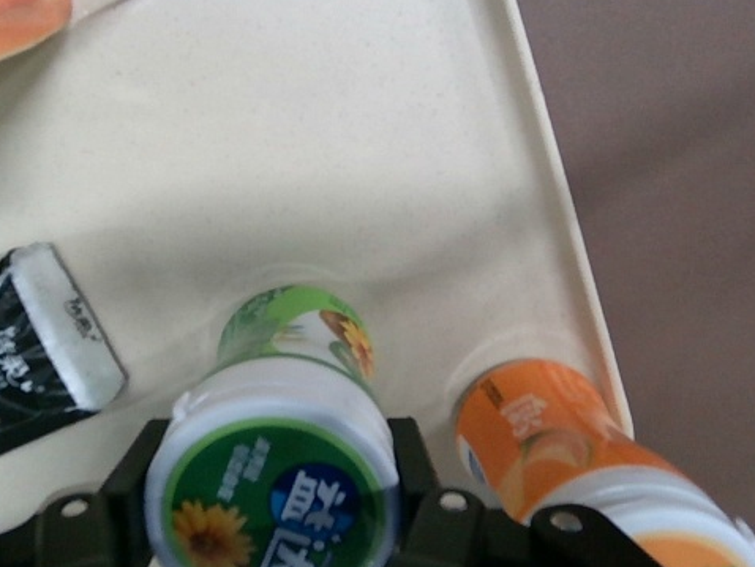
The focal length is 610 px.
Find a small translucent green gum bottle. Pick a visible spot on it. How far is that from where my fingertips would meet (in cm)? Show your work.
Where the fingertips would meet: at (286, 442), depth ≈ 15.5 cm
Small translucent green gum bottle: at (278, 446), depth ≈ 12.2 cm
Forward = object depth - fingertip depth = 12.2 - 15.5 = -3.3 cm
Right of the fingertips ≈ 0.1 cm
Down from the fingertips ≈ -1.0 cm
Distance = √(forward² + right² + down²) = √((-3.3)² + 0.1² + (-1.0)²) = 3.4 cm
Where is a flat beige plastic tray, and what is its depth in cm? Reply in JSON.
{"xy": [334, 106], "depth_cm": 18.7}
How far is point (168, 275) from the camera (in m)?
0.198
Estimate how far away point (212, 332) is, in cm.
20.2
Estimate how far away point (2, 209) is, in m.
0.193
